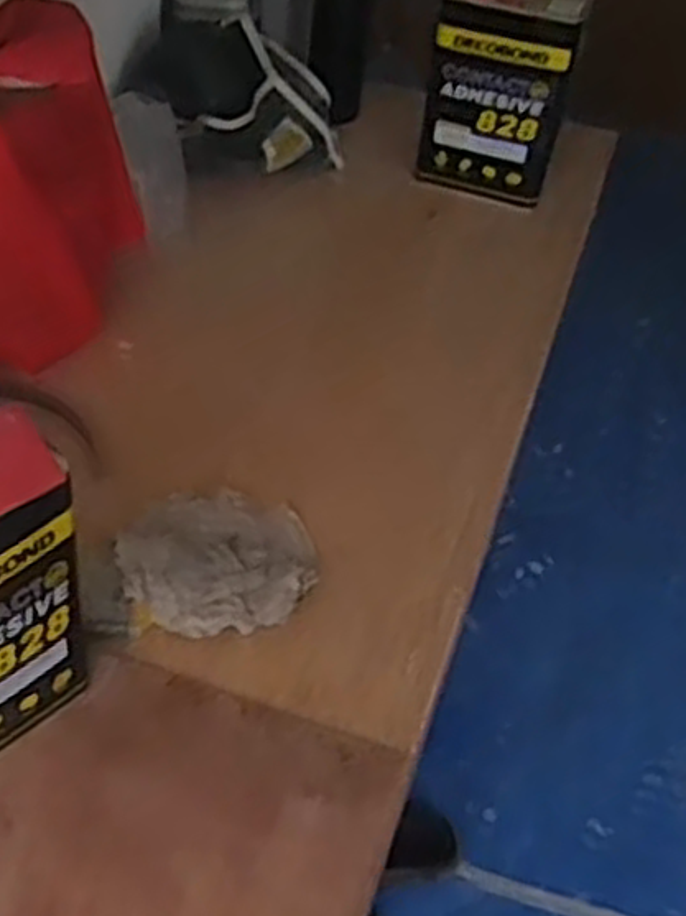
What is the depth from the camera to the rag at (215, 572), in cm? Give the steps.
Edge pixels: (114, 561), (318, 561)
Real span across the line of sight ≈ 18.4 cm
Span in the image = 318 − 114 = 204 px
Focal length ≈ 1150 px
Depth = focal length × real span / span in the image = 1150 × 18.4 / 204 = 103.7 cm
